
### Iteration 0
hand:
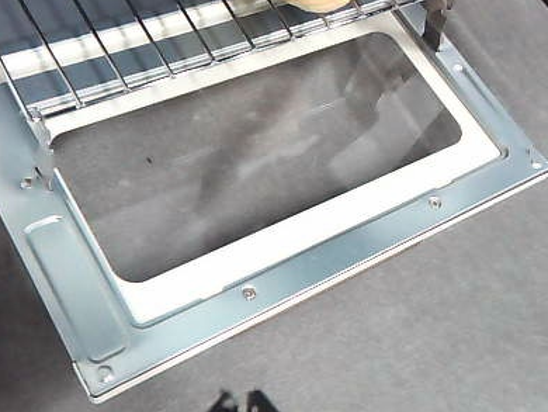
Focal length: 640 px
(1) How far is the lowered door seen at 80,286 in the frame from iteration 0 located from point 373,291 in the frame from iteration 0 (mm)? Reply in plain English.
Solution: The distance from the lowered door seen at 80,286 in the frame from iteration 0 to point 373,291 in the frame from iteration 0 is 167 mm.
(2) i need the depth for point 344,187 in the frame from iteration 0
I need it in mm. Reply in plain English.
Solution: The distance from the camera to point 344,187 in the frame from iteration 0 is 393 mm.

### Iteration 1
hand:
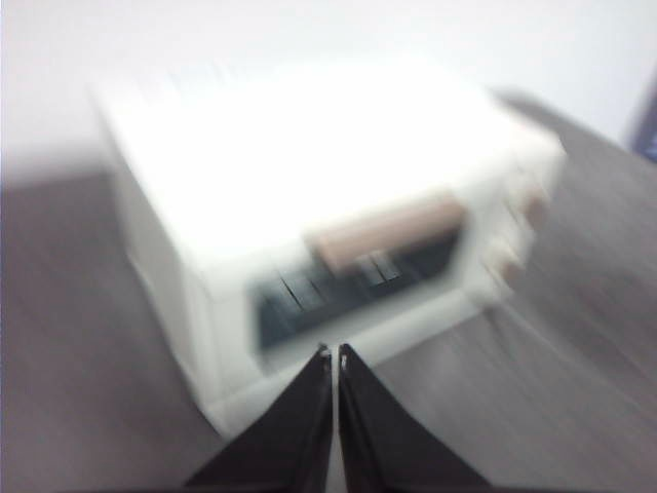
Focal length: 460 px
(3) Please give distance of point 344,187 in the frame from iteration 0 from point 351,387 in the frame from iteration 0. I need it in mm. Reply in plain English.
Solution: As the crow flies, point 344,187 in the frame from iteration 0 to point 351,387 in the frame from iteration 0 is 123 mm.
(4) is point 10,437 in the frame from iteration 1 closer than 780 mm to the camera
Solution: Yes
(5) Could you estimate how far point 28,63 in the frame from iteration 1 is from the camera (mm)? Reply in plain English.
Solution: Looking through the camera, point 28,63 in the frame from iteration 1 is about 583 mm away.
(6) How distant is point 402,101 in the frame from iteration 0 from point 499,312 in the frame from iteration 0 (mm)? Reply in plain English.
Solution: The Euclidean distance from point 499,312 in the frame from iteration 0 to point 402,101 in the frame from iteration 0 measures 154 mm.
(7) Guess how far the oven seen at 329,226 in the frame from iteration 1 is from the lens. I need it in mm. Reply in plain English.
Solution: As far as I can tell, the oven seen at 329,226 in the frame from iteration 1 is 321 mm from the camera.
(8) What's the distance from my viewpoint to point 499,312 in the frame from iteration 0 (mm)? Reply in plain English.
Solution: Point 499,312 in the frame from iteration 0 lies at roughly 378 mm from the camera.
